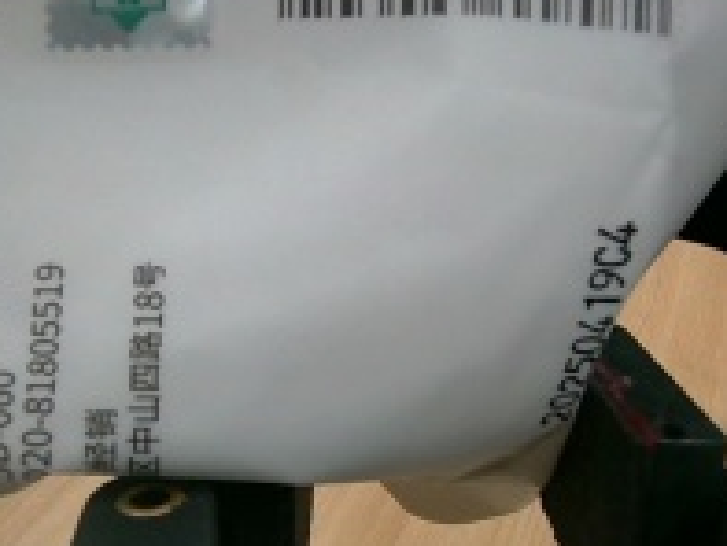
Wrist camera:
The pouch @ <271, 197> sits 6 cm from the camera.
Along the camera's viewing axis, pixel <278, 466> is 7 cm out.
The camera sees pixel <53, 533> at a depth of 21 cm.
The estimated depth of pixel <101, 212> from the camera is 6 cm.
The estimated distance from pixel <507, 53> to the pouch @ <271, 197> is 2 cm.
